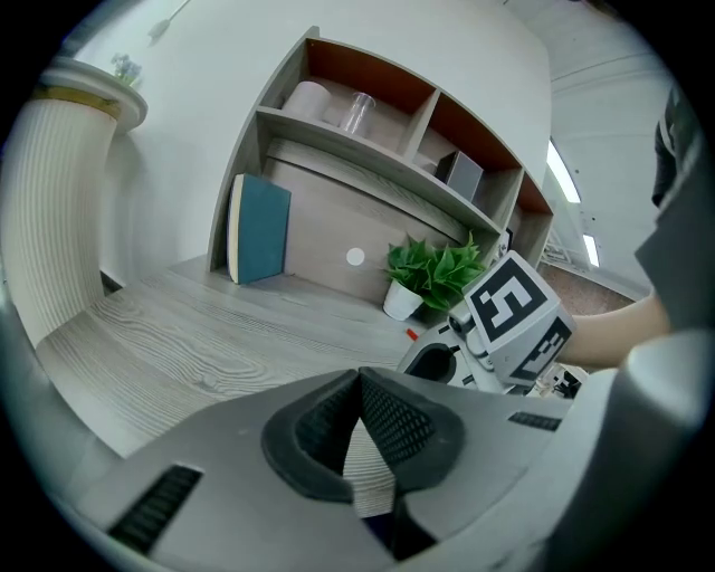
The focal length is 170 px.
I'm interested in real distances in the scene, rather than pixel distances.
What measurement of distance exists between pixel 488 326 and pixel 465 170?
1.282 ft

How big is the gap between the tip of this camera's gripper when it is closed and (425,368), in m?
0.118

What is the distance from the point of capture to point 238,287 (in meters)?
0.292

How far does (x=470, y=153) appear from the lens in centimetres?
36.8

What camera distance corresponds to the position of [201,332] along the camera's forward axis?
0.167 metres

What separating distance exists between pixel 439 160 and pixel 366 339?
509mm

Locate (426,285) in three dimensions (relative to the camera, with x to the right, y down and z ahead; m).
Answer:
(0.176, 0.008, 0.405)

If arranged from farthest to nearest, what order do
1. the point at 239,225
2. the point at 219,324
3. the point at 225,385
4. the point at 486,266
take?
1. the point at 486,266
2. the point at 239,225
3. the point at 219,324
4. the point at 225,385

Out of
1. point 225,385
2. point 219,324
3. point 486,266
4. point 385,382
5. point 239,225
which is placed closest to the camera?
point 385,382

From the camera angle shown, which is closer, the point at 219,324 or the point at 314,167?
the point at 219,324

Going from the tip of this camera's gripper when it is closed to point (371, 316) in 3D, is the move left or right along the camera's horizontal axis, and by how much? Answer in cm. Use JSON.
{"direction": "right", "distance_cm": 3.1}

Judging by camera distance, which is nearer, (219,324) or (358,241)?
(219,324)

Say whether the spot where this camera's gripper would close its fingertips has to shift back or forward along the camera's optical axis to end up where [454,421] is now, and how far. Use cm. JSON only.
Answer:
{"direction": "back", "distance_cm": 6.7}

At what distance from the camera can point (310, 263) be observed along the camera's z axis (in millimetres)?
451

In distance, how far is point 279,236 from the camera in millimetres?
384

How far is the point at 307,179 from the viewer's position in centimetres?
37.3

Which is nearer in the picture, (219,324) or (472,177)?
(219,324)

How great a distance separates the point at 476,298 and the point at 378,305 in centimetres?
37.7

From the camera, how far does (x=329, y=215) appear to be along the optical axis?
1.357ft

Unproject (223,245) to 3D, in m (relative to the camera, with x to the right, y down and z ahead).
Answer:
(-0.282, -0.079, 0.304)

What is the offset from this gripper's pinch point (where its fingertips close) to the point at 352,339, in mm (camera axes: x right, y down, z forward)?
(-14, 51, 189)

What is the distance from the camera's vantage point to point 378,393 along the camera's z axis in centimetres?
8.0

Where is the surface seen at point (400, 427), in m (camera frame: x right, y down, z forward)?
(0.020, 0.065, 0.060)

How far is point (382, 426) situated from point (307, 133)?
0.432 metres

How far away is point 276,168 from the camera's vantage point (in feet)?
1.144

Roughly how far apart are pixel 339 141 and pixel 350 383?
0.374m

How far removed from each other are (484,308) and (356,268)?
1.238 ft
